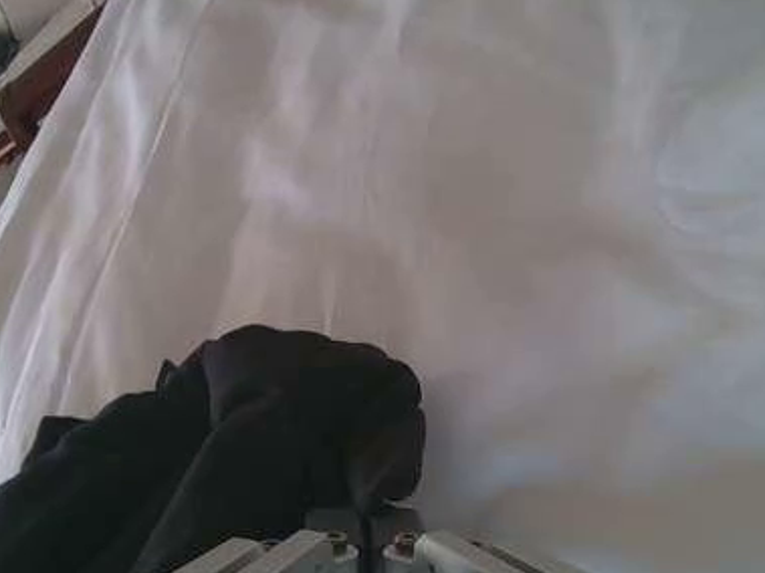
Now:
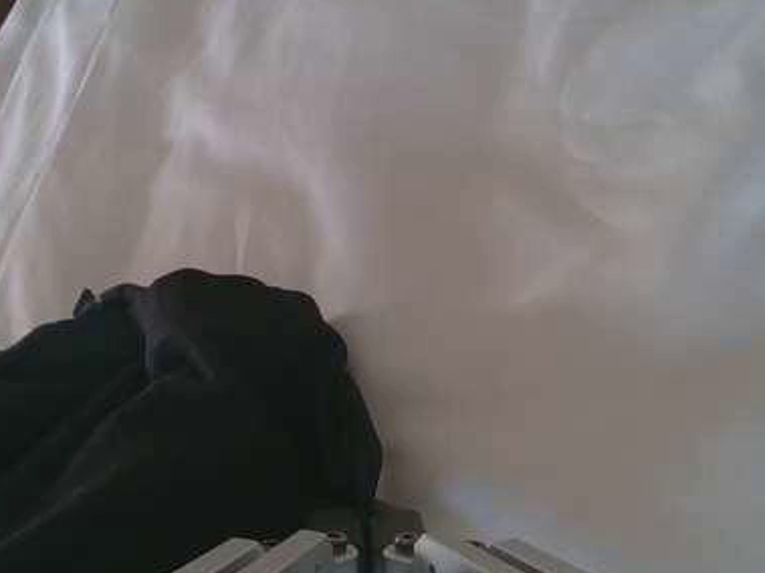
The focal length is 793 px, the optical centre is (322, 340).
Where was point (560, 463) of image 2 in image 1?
[688, 554]
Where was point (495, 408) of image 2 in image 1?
[612, 492]
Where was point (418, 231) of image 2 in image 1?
[515, 301]
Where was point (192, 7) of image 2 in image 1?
[262, 65]
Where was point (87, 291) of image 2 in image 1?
[168, 362]
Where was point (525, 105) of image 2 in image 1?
[621, 173]
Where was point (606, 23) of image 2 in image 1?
[702, 89]
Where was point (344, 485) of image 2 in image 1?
hidden
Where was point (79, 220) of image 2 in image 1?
[159, 280]
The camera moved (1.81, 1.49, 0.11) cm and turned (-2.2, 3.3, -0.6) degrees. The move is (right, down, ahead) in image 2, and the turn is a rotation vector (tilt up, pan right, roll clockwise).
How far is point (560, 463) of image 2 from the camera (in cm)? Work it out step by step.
In image 1: (688, 554)
Lens distortion: small
Without the rotation = (688, 554) rotated by (2.2, -3.3, 0.6) degrees = (629, 520)
Disparity in x = 629 - 560 = 69 px
Pixels from centre = 629 - 322 = 307 px
Depth = (focal length * move right - pixels from centre * move ahead) / disparity = (793 * 1.81 - 307 * 0.11) / 69 = (1435.33 - 33.77) / 69 = 1401.56 / 69 = 20.3 cm
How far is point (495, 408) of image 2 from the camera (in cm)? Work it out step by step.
In image 1: (612, 492)
Lens distortion: small
Without the rotation = (612, 492) rotated by (2.2, -3.3, 0.6) degrees = (558, 461)
Disparity in x = 558 - 495 = 63 px
Pixels from centre = 558 - 322 = 236 px
Depth = (focal length * move right - pixels from centre * move ahead) / disparity = (793 * 1.81 - 236 * 0.11) / 63 = (1435.33 - 25.96) / 63 = 1409.37 / 63 = 22.4 cm
